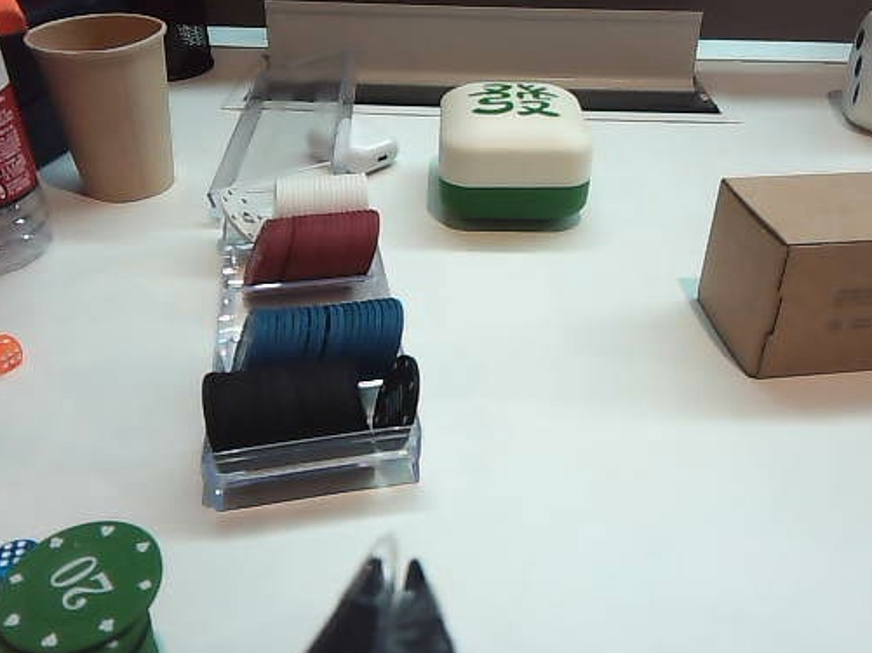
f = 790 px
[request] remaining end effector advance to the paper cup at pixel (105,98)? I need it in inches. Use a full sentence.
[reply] Projected onto the approach axis, the distance from the fingertips to the paper cup at pixel (105,98) comes to 14.2 in.
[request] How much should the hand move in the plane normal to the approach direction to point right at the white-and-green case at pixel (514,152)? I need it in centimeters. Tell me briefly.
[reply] Move 3.1 cm right and 6.8 cm down.
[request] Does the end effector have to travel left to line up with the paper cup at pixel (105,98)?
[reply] Yes
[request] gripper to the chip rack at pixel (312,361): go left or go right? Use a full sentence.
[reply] Compared with the jaws, the chip rack at pixel (312,361) is off to the left.
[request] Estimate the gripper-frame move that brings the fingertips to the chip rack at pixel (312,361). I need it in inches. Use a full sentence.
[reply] The gripper should go 2.0 in left, 3.6 in down and 7.0 in forward.
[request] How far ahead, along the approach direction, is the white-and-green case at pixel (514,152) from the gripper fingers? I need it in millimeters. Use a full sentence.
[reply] Ignoring sideways offset, the white-and-green case at pixel (514,152) is ahead of the fingertips along the gripper's pointing direction by 339 mm.
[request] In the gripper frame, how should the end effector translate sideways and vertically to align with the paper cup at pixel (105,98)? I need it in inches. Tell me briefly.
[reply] The gripper should go 7.6 in left and 1.8 in down.
